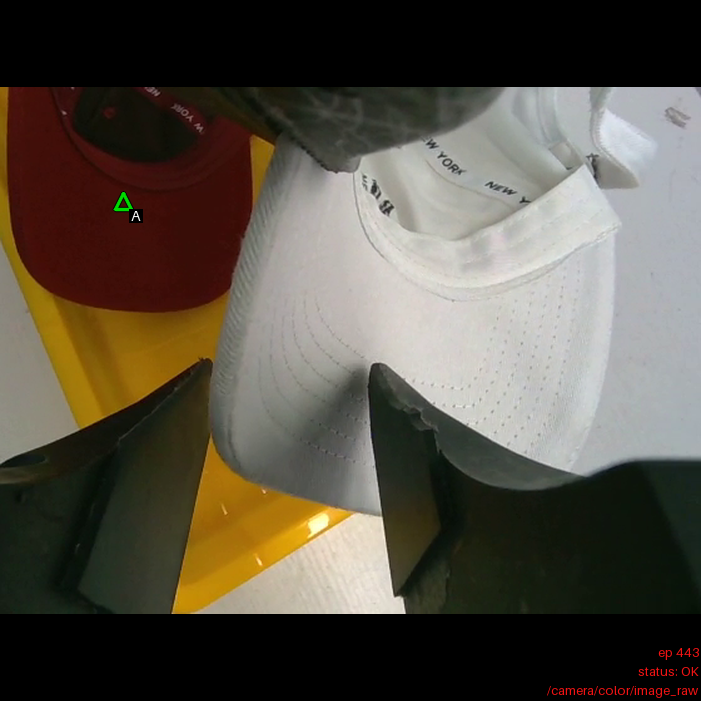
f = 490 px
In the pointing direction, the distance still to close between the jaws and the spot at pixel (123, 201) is 143 millimeters.
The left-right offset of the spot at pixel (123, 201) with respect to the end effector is 100 millimeters to the left.
